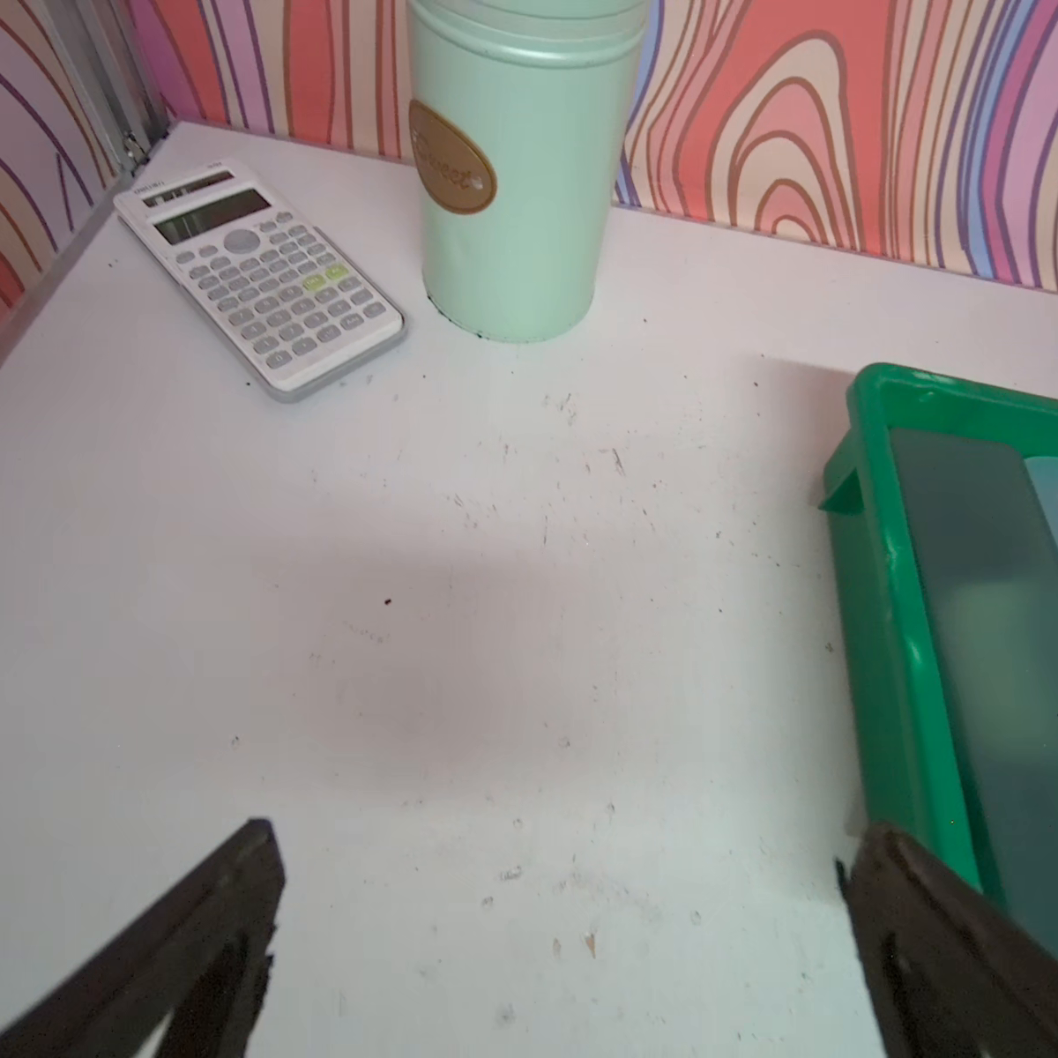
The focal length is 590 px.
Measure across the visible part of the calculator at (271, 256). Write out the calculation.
Actual span ≈ 8.0 cm
Opposite edges: (205, 312), (311, 223)
Span in pixels = √((311 - 205)² + (312 - 223)²) = 138 px
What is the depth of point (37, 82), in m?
0.362
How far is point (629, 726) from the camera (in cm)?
24.7
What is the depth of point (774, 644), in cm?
27.4
